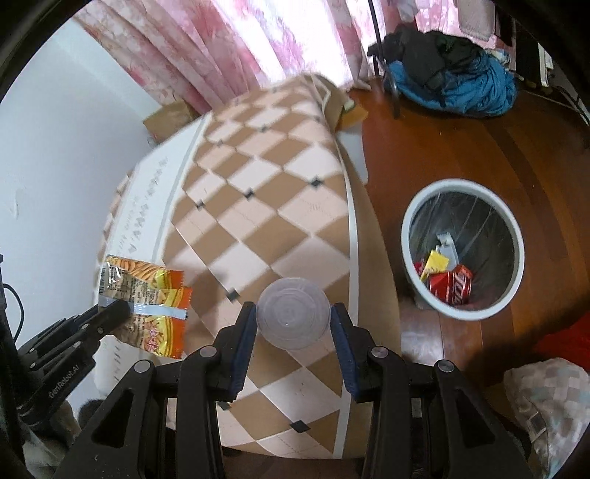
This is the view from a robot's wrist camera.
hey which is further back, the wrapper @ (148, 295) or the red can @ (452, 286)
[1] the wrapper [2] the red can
2

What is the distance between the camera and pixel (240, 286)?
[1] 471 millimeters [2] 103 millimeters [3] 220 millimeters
3

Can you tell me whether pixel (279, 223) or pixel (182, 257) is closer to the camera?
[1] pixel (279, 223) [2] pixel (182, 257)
1

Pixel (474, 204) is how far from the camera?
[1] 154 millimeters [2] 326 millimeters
2

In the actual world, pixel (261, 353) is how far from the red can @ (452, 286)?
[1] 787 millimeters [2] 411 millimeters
2

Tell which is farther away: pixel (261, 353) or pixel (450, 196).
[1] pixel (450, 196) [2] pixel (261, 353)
1

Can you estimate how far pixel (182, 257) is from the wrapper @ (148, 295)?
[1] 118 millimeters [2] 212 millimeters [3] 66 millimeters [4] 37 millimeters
1

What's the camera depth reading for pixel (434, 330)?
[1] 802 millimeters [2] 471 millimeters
2

